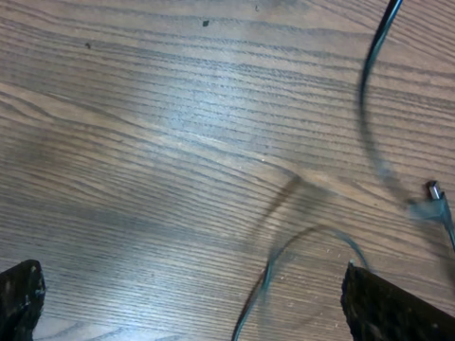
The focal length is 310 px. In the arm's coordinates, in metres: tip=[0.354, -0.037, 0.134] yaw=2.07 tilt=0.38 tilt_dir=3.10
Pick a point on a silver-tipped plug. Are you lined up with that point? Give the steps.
Silver-tipped plug: at (434, 192)
Spot straight below the gripper: (158, 191)
Gap right in the picture ≈ 0.248 m
Gap up in the picture ≈ -0.007 m
Picture right, in the arm's axes = (cos(yaw), sin(yaw)) = (cos(2.07), sin(2.07)) = (-0.479, 0.878)
Picture up, in the arm's axes = (-sin(yaw), cos(yaw)) = (-0.878, -0.479)
Move = gap right × picture right + gap up × picture up = 0.248 × (-0.479, 0.878) + (-0.007) × (-0.878, -0.479) = (-0.113, 0.221) m
Goal = tip + move = (0.354, -0.037) + (-0.113, 0.221) = (0.241, 0.184) m
Distance to move = √((-0.113)² + 0.221²) = 0.248 m
Lined up (within 0.02 m)? 0.248 ≥ 0.02, so no
